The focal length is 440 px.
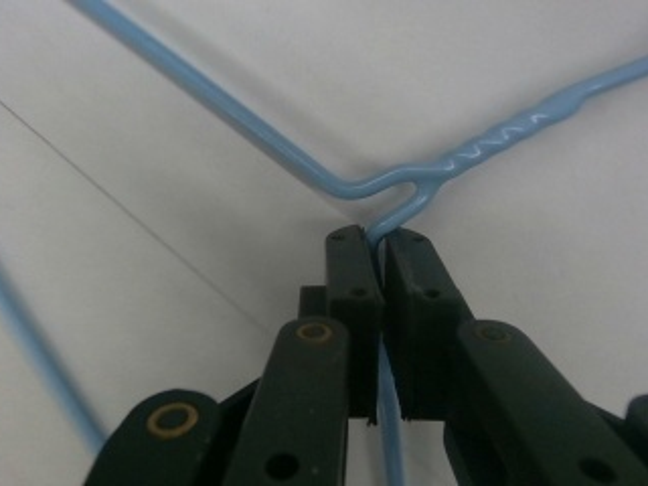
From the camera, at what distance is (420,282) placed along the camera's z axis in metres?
0.075

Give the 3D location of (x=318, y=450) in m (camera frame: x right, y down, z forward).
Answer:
(-0.001, 0.023, 0.048)

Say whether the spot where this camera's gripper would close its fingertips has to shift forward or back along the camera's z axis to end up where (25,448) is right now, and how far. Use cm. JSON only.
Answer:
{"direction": "forward", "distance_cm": 2.5}

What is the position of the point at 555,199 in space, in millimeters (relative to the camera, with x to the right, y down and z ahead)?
(56, -10, 104)

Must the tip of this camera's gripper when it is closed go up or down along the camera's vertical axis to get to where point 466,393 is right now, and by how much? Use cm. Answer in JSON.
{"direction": "down", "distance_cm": 1.7}

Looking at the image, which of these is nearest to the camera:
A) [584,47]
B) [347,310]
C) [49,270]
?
[347,310]

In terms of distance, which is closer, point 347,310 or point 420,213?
point 347,310

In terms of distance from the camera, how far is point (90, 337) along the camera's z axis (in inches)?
5.01

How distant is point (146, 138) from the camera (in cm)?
11.5

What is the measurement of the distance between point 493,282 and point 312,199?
5.0 cm

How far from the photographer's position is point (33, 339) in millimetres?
130

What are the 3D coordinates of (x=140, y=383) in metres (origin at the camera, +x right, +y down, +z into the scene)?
(-0.053, 0.041, 0.128)

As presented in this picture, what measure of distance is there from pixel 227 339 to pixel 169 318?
0.017 meters

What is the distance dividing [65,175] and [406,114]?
9.1 centimetres

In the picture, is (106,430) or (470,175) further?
(106,430)

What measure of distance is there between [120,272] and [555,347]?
0.117 metres

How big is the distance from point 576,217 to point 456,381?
0.059m

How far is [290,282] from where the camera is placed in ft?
0.382

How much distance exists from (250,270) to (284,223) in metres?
0.016

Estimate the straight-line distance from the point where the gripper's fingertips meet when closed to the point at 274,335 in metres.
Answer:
0.032

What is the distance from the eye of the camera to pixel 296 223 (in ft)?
0.373

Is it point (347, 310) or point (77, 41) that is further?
point (77, 41)

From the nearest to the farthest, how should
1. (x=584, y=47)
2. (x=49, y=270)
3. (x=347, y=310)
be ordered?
(x=347, y=310) < (x=584, y=47) < (x=49, y=270)

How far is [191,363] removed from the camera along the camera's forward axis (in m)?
0.125

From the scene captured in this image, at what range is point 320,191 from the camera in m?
0.111

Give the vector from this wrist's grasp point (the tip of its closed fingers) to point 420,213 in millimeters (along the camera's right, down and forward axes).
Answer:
(13, -14, -3)

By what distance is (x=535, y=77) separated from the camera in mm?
100
